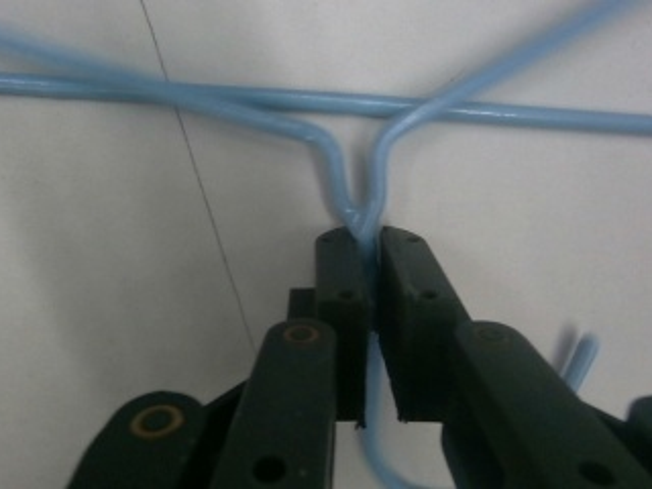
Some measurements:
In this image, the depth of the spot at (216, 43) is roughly 0.101 meters.
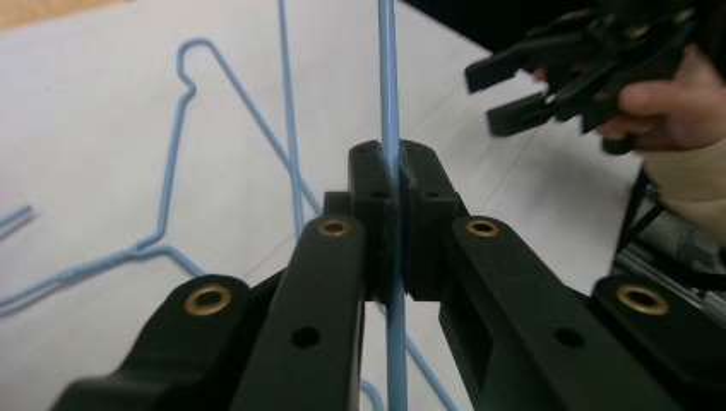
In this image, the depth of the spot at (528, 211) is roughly 0.313 meters.
